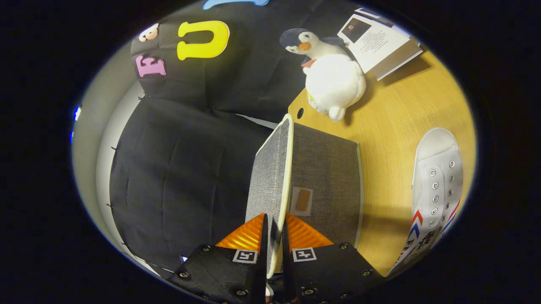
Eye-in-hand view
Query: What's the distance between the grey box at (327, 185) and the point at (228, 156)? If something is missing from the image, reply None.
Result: 942 millimeters
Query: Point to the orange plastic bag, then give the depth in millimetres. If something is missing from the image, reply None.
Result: None
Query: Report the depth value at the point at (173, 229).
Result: 693 millimeters
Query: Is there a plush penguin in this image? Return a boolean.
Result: true
